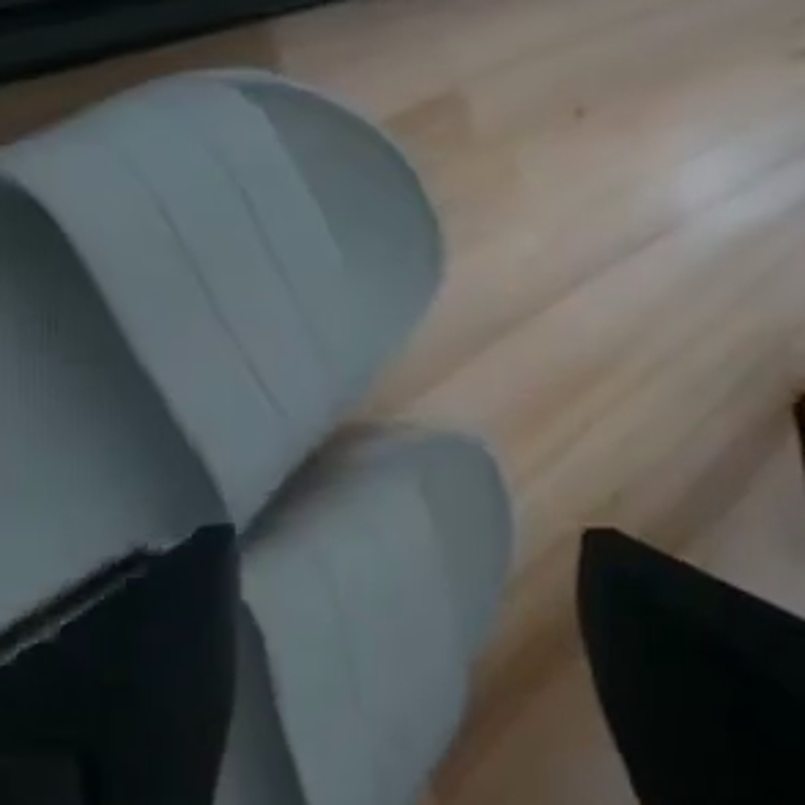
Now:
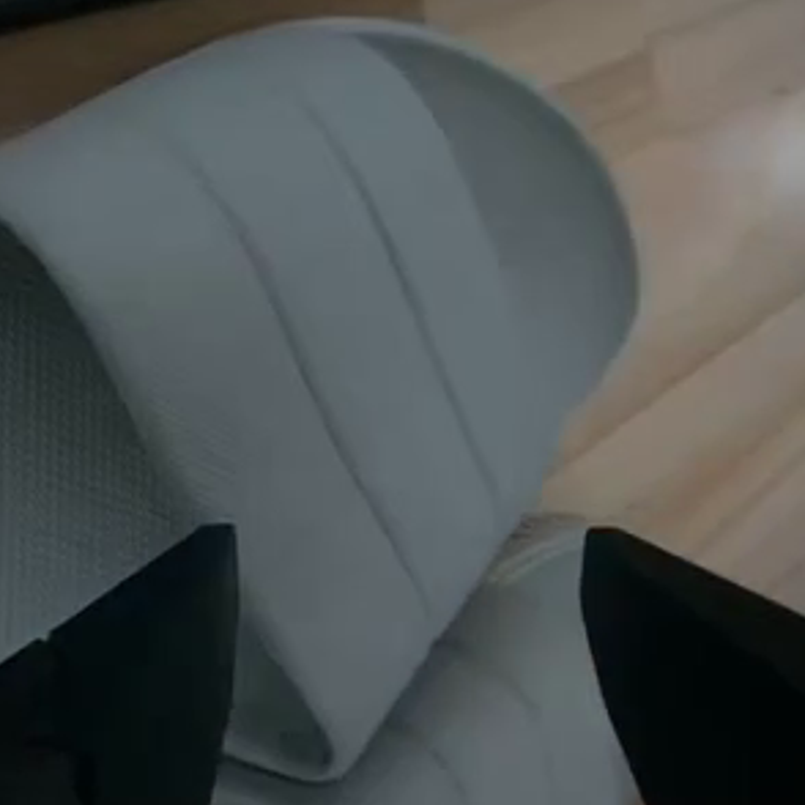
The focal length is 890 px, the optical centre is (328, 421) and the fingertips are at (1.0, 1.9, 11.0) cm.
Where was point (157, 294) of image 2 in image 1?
[120, 242]
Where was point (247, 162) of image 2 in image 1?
[164, 164]
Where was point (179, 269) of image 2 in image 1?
[131, 228]
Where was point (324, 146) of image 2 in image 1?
[208, 151]
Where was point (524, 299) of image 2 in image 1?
[359, 265]
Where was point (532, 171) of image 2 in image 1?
[360, 172]
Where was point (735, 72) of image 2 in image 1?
[532, 102]
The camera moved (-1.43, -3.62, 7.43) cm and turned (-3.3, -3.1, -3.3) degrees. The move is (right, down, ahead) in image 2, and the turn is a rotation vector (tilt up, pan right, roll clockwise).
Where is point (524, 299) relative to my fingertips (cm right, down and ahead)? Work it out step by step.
Match in image 1: (359, 265)
Lens distortion: small
With the camera's turn undone = (359, 265) rotated by (3.3, 3.1, 3.3) degrees = (419, 214)
Parallax in x = 419 − 524 = -105 px
Pixels from centre = 419 − 328 = 91 px
Depth = (focal length × move right − pixels from centre × move ahead) / parallax = (890 × (-1.43) − 91 × 7.43) / (-105) = (-1272.7 − 676.13) / (-105) = -1948.83 / (-105) = 18.6 cm
Right of the camera = (x − centre x) × depth / focal length = (524 − 328) × 18.6 / 890 = 4.1 cm
Down from the camera = (y − centre y) × depth / focal length = (299 − 421) × 18.6 / 890 = -2.5 cm
From the fingertips = (right, down, depth) − fingertips = (4.1, -2.5, 18.6) − (1.0, 1.9, 11.0) = (3.1, -4.4, 7.6) cm
Between the fingers? no
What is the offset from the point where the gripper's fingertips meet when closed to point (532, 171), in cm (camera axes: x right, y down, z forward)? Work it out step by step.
Match in image 1: (360, 172)
Lens distortion: small
With the camera's turn undone = (360, 172) rotated by (3.3, 3.1, 3.3) degrees = (425, 118)
Parallax in x = 425 − 532 = -107 px
Pixels from centre = 425 − 328 = 97 px
Depth = (focal length × move right − pixels from centre × move ahead) / parallax = (890 × (-1.43) − 97 × 7.43) / (-107) = (-1272.7 − 720.71) / (-107) = -1993.41 / (-107) = 18.6 cm
Right of the camera = (x − centre x) × depth / focal length = (532 − 328) × 18.6 / 890 = 4.3 cm
Down from the camera = (y − centre y) × depth / focal length = (171 − 421) × 18.6 / 890 = -5.2 cm
From the fingertips = (right, down, depth) − fingertips = (4.3, -5.2, 18.6) − (1.0, 1.9, 11.0) = (3.3, -7.1, 7.6) cm
Between the fingers? no
